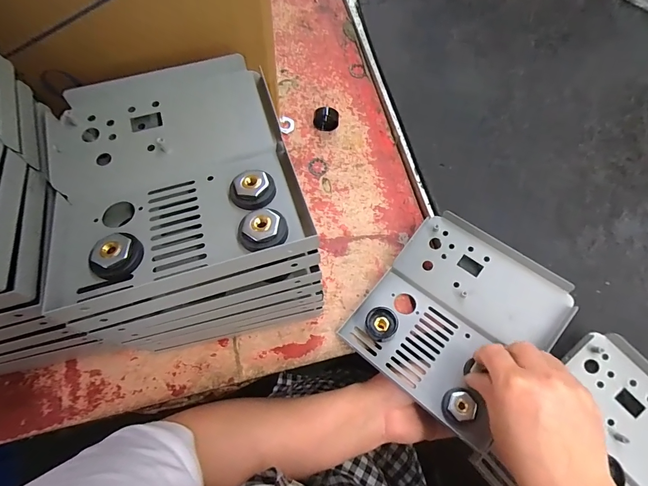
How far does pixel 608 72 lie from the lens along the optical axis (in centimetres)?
49.5

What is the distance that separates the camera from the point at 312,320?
1.191ft

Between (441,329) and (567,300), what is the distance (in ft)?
0.38

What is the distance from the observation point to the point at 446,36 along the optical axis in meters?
0.49

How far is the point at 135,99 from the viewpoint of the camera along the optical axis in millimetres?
278

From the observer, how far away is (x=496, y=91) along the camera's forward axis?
1.527ft

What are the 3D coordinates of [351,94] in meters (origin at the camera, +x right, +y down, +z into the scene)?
(0.036, -0.193, 0.463)

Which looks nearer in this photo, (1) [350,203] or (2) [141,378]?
(2) [141,378]

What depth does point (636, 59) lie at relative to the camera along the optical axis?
509 millimetres

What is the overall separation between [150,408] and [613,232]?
0.51m

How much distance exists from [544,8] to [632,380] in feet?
1.71

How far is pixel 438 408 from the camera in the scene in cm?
32.0

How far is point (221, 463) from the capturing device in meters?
0.29

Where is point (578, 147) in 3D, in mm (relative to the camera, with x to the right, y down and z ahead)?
(316, -118, 441)

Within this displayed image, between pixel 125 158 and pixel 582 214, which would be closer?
pixel 125 158

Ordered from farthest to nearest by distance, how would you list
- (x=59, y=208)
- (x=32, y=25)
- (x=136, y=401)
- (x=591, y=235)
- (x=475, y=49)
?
(x=475, y=49), (x=591, y=235), (x=136, y=401), (x=32, y=25), (x=59, y=208)

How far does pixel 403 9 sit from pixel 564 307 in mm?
439

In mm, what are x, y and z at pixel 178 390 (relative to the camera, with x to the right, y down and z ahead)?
(-137, 140, 336)

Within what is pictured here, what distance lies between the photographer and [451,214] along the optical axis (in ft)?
1.21

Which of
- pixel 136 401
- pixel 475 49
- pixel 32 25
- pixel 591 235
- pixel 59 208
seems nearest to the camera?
pixel 59 208

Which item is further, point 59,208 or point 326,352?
point 326,352

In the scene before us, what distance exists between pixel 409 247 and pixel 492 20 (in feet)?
1.27

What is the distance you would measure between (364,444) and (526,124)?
1.371 ft
